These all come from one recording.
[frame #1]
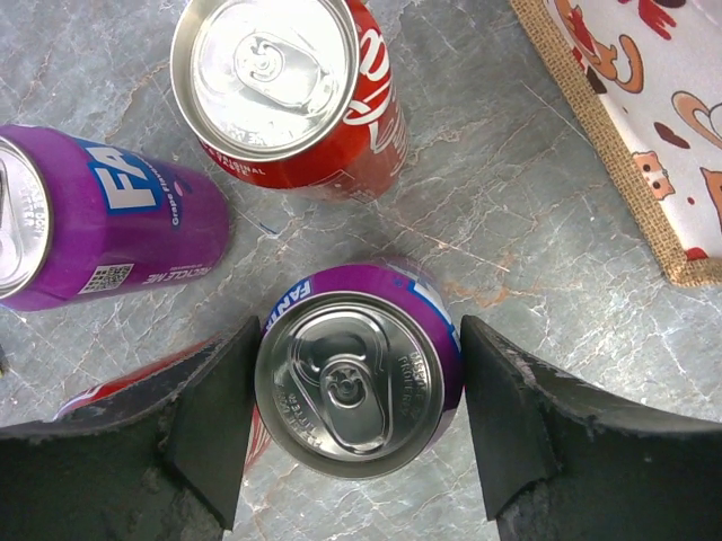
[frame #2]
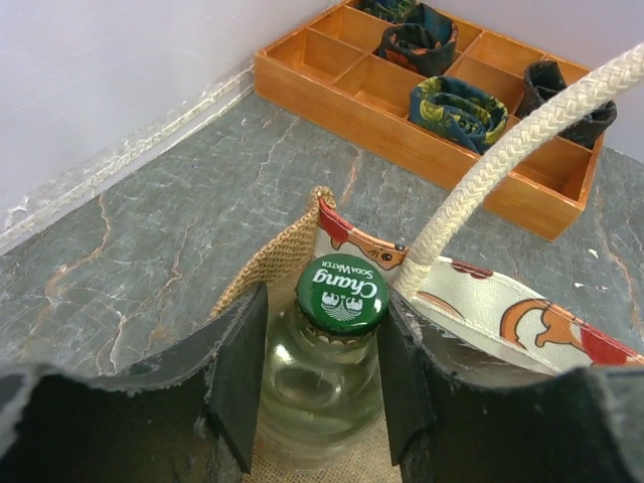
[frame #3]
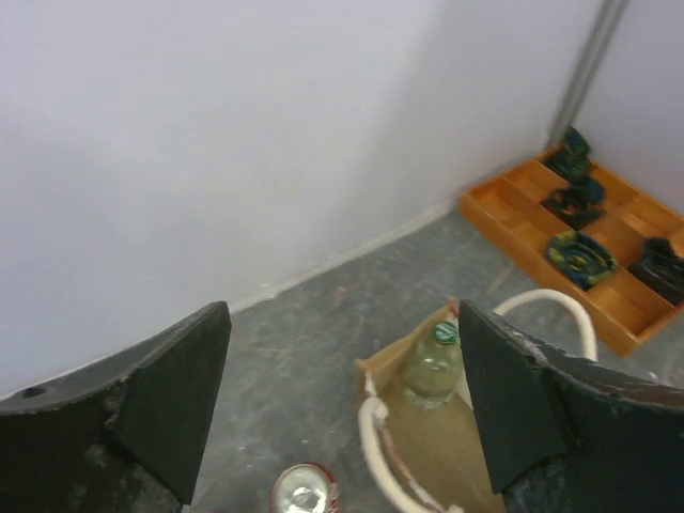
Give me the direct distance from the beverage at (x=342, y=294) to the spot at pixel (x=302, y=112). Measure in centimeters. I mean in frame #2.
About 34 cm.

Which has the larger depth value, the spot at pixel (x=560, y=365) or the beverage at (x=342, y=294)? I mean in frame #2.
The spot at pixel (x=560, y=365) is farther.

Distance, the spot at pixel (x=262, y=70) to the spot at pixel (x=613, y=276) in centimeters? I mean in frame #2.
Straight line: 39 cm.

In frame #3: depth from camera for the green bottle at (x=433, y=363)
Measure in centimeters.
Looks like 44 cm.

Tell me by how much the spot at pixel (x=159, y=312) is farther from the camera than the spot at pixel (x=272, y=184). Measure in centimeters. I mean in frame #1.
About 12 cm.

